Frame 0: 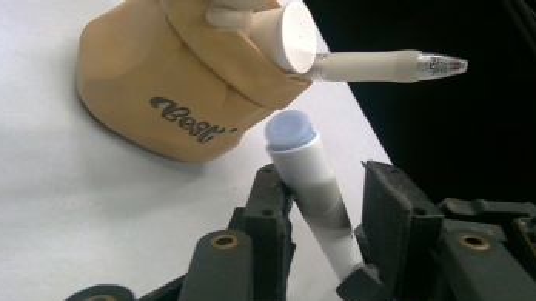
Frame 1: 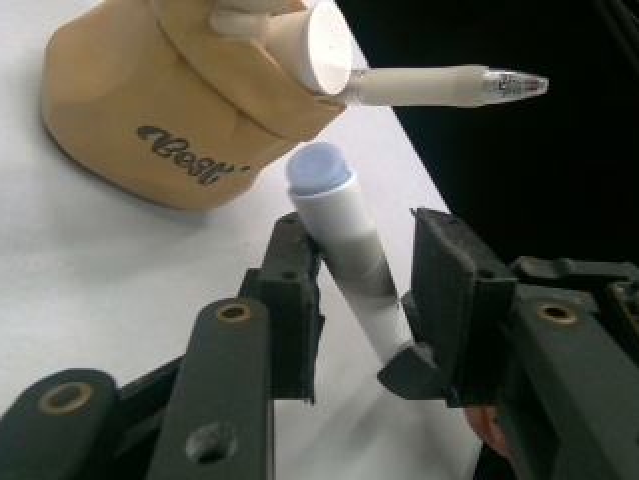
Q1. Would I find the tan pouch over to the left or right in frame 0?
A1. left

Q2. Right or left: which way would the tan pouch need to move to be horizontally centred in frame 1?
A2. right

